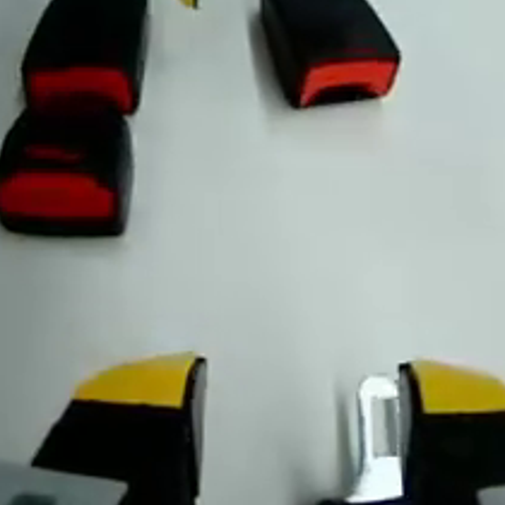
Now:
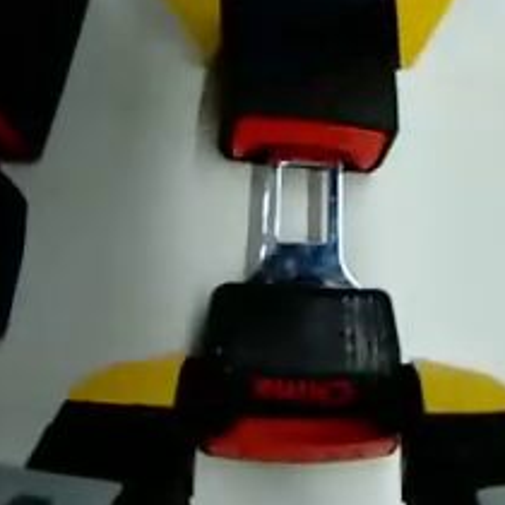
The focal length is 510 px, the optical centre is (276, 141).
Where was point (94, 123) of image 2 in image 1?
[172, 92]
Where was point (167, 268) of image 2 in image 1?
[245, 177]
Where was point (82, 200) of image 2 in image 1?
[174, 141]
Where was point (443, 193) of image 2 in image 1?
[422, 116]
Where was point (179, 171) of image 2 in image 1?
[241, 116]
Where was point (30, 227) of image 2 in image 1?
[137, 163]
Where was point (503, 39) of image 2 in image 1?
[445, 21]
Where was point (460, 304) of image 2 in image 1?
[450, 184]
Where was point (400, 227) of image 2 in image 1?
[398, 138]
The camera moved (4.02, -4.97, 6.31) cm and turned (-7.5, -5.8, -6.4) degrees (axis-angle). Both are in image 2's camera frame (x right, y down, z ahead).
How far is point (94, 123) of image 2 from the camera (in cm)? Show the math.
Same point in image 1: (172, 92)
Lens distortion: too large to triangulate
Depth by eye ≈ 16.1 cm
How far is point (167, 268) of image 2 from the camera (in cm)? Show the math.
Same point in image 1: (245, 177)
Lens distortion: small
With the camera's turn undone = (245, 177) rotated by (7.5, 5.8, 6.4) degrees = (297, 109)
Shift in y = 109 - 268 = -159 px
Pixels from centre = 109 - 141 = -32 px
Depth = (focal length * move down - pixels from centre * move ahead) / shift = (510 * (-4.97) - (-32) * 6.31) / (-159) = (-2534.7 - (-201.92)) / (-159) = -2332.78 / (-159) = 14.7 cm
